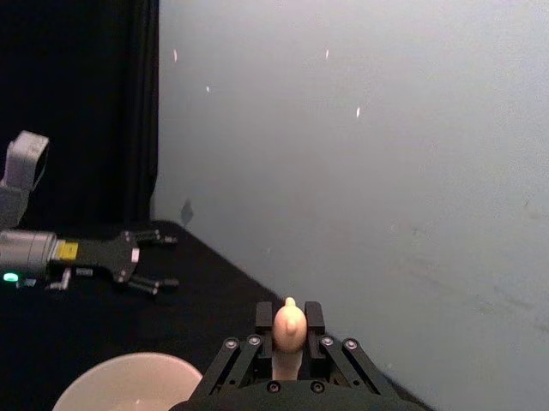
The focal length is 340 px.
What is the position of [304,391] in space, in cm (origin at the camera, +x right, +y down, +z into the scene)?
(0.9, 5.4, 9.7)

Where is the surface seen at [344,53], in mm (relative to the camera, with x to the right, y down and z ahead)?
(108, -230, 508)

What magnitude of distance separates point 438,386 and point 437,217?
0.725ft

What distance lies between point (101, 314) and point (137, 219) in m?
0.57

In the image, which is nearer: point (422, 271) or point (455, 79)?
point (455, 79)

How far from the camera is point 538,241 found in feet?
1.14

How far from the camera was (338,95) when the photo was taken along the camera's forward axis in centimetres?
52.2

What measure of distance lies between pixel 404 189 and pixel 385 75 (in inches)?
6.26

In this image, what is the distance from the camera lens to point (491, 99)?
0.37 m

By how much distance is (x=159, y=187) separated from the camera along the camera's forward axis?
1033 mm

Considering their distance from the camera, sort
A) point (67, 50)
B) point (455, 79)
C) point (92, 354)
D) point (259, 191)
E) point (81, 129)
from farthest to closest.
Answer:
point (81, 129)
point (67, 50)
point (259, 191)
point (92, 354)
point (455, 79)

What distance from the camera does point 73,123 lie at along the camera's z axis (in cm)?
90.8

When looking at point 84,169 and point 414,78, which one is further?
point 84,169

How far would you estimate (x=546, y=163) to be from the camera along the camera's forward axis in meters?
0.34

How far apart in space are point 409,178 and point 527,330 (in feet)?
0.69

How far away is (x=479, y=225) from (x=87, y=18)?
1002 millimetres

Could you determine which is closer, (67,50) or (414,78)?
(414,78)

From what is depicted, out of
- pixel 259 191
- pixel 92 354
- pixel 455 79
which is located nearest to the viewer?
pixel 455 79

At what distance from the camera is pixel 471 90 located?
384 millimetres

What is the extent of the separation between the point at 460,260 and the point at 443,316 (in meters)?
0.08

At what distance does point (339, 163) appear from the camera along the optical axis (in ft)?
1.74

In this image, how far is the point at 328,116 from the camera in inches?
21.17

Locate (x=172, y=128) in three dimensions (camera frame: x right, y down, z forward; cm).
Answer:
(-27.9, -21.5, 93.8)
